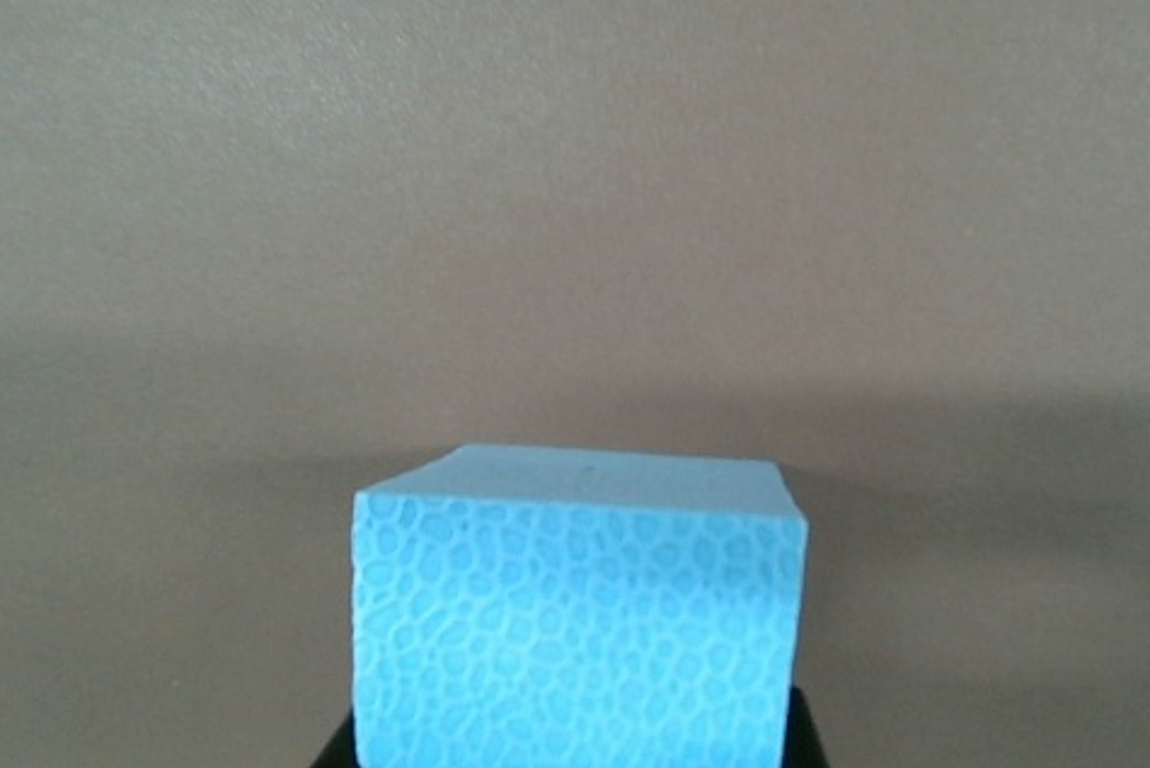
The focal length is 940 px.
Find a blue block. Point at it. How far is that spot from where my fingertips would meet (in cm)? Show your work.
Where the fingertips would meet: at (590, 732), depth ~ 16.4 cm
Blue block: at (579, 616), depth ~ 12.5 cm
Forward = object depth - fingertip depth = 12.5 - 16.4 = -3.9 cm
Right of the fingertips ~ 0.1 cm
Down from the fingertips ~ -3.0 cm
Total distance = sqrt(forward**2 + right**2 + down**2) = sqrt((-3.9)**2 + 0.1**2 + (-3.0)**2) = 4.9 cm
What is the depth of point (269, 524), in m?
0.18
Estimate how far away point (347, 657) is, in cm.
18.7
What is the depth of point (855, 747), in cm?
18.6
